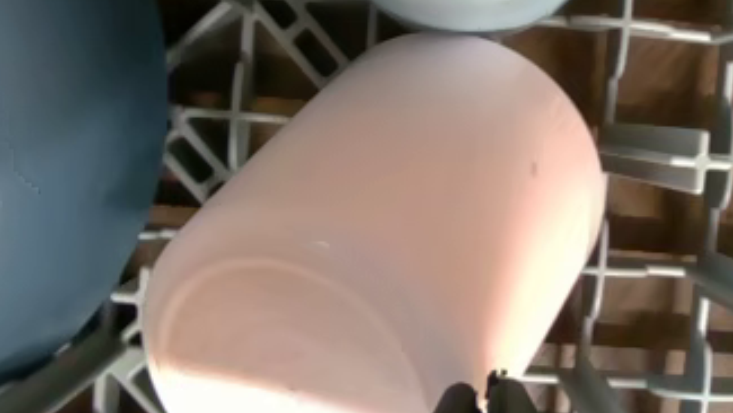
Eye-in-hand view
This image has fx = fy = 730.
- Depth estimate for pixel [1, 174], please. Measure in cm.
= 16.2
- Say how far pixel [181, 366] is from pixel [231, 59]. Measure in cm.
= 13.4
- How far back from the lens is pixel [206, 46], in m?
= 0.232
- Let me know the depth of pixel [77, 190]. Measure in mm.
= 177
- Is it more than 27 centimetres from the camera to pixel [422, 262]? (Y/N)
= N.
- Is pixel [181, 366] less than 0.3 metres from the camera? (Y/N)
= Y.
